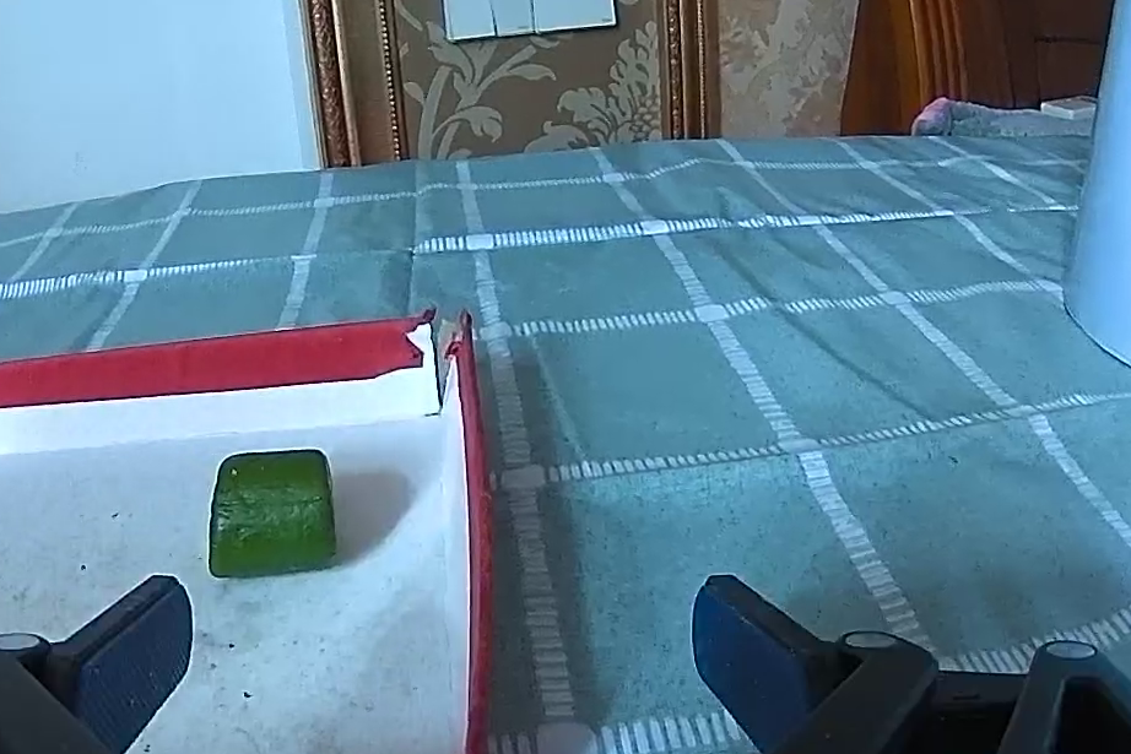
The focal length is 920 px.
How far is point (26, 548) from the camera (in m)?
0.258
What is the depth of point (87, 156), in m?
0.835
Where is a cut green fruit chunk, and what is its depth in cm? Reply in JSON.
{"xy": [271, 519], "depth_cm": 22.7}
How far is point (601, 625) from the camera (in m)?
0.218
